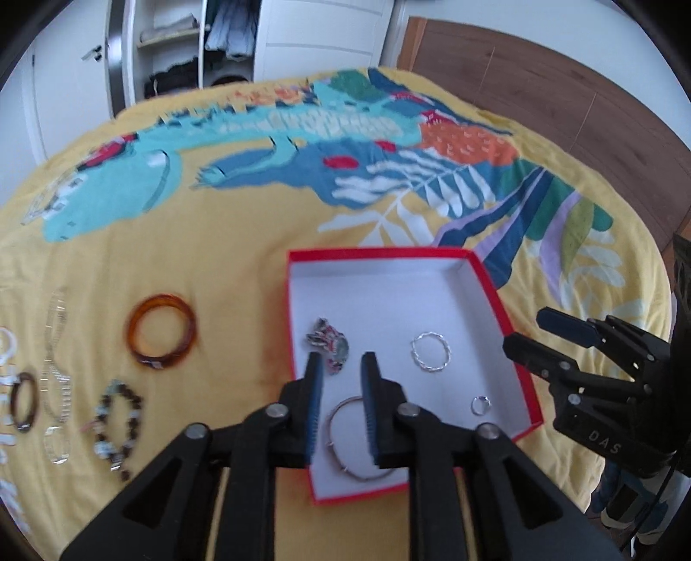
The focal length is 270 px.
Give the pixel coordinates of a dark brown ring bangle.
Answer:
(23, 401)

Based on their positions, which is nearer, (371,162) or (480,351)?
(480,351)

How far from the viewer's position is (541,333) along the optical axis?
256mm

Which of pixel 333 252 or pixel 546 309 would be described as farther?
pixel 333 252

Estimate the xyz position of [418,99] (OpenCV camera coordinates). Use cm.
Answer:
(24.2, -60.5, 65.0)

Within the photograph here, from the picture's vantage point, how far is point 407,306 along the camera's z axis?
26.2 centimetres

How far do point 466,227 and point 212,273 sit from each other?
1.128 feet

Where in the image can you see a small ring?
(480, 406)

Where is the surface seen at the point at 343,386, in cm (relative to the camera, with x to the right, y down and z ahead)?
(0.1, 7.8, 20.6)

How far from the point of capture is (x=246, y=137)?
0.444m

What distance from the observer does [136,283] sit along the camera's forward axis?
0.728 ft

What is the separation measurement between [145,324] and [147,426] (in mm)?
98

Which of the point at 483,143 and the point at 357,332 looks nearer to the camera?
the point at 357,332

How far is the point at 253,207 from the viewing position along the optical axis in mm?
311

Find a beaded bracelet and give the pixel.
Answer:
(116,424)

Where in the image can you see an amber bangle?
(160, 330)

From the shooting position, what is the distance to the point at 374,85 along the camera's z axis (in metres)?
0.735

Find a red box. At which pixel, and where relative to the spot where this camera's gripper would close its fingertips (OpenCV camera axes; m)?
[505, 319], offset (0.166, -0.006, 0.100)

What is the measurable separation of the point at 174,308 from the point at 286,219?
16.3 cm

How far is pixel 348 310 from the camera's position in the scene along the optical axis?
247 millimetres

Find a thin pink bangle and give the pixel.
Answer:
(345, 436)

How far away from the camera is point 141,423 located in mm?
150

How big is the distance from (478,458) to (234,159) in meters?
0.480
